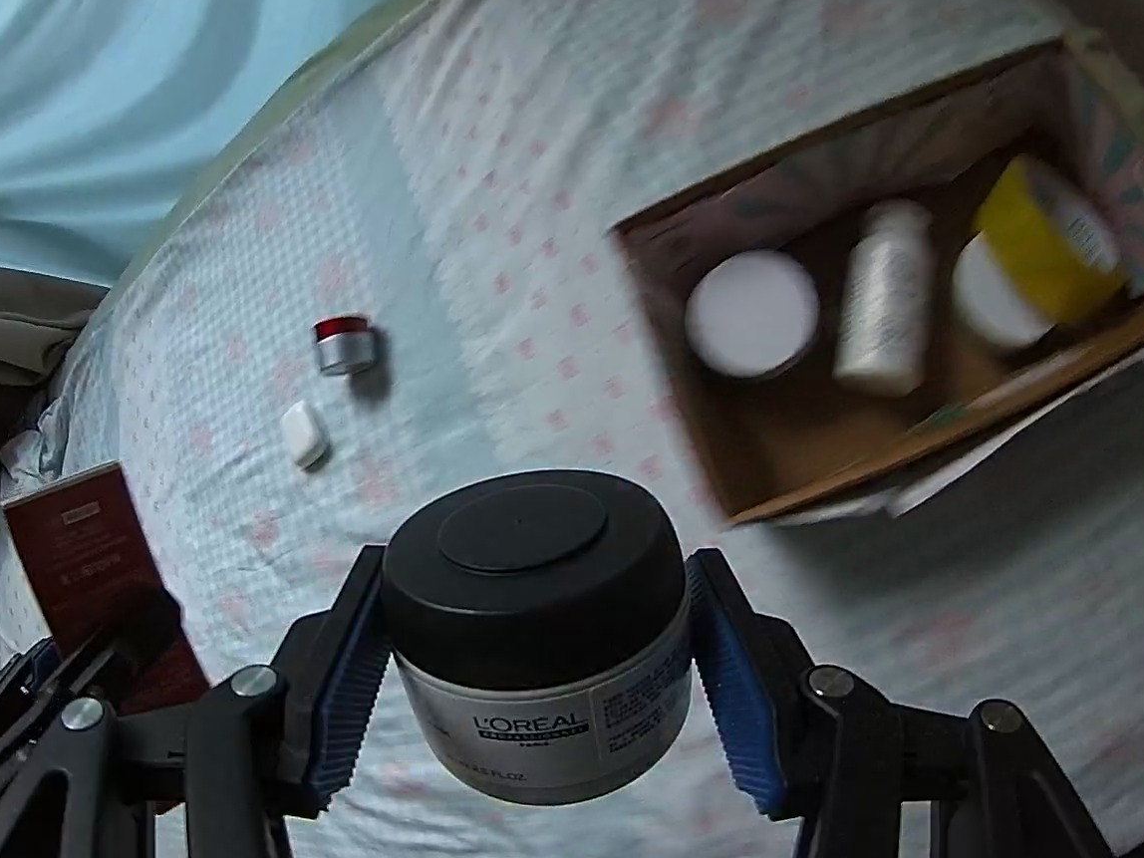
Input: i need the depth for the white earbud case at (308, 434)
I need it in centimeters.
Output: About 53.1 centimeters.
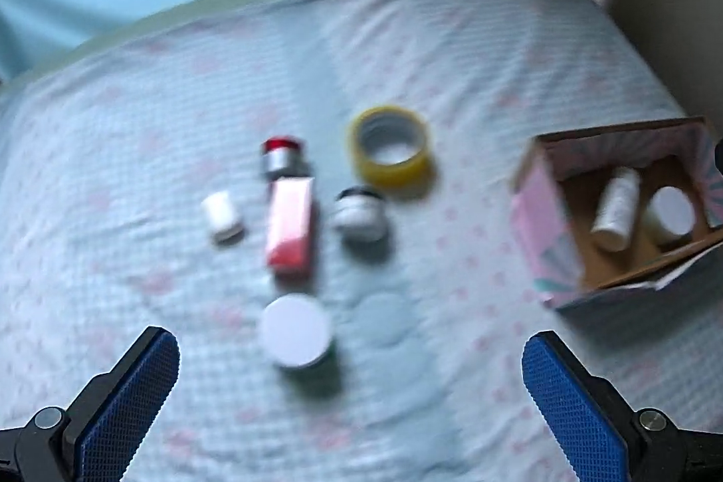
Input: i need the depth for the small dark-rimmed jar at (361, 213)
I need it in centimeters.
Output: About 42.7 centimeters.
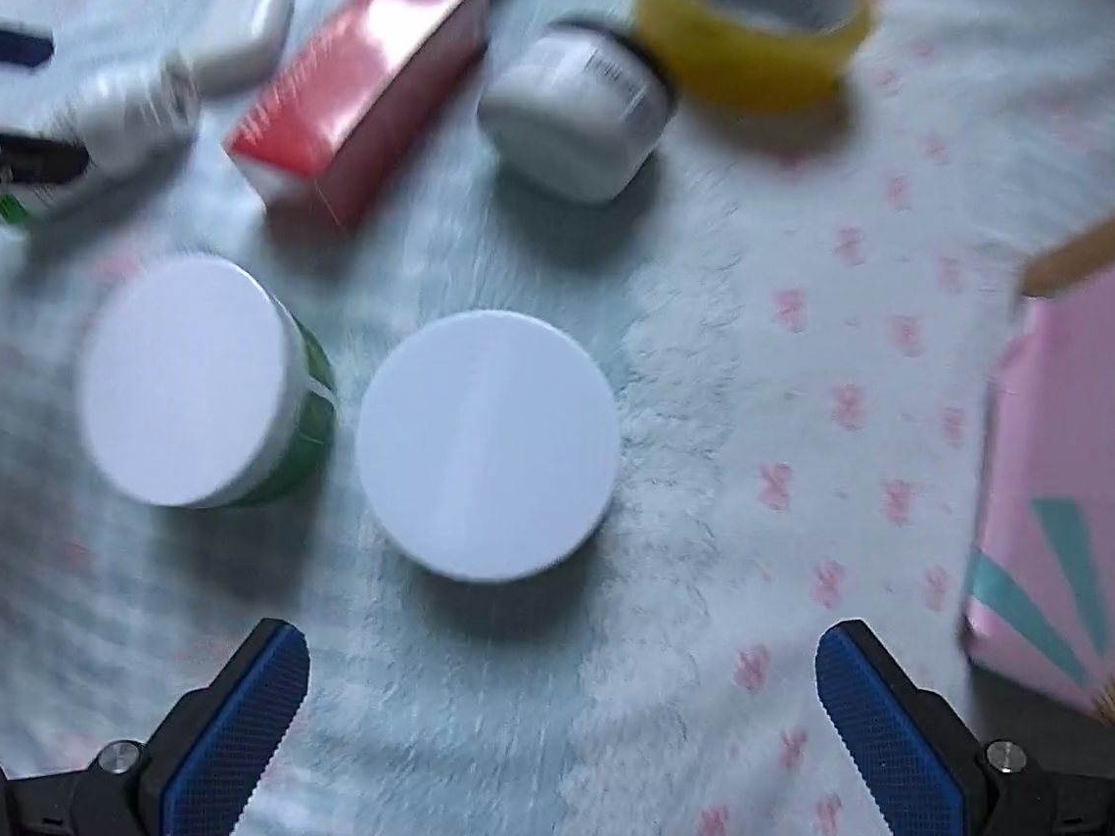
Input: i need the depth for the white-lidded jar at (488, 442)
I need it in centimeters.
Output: About 15.2 centimeters.
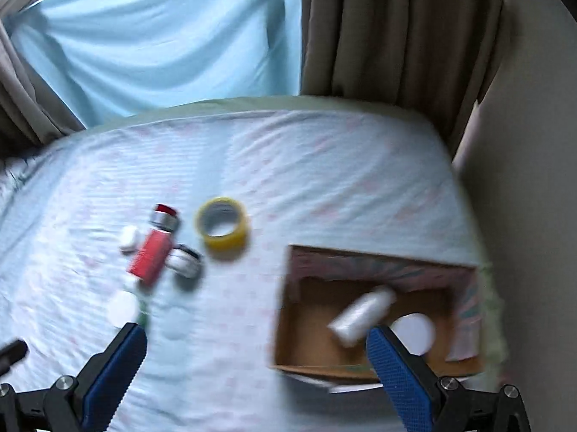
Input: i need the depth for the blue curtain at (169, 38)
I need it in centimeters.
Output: About 67.3 centimeters.
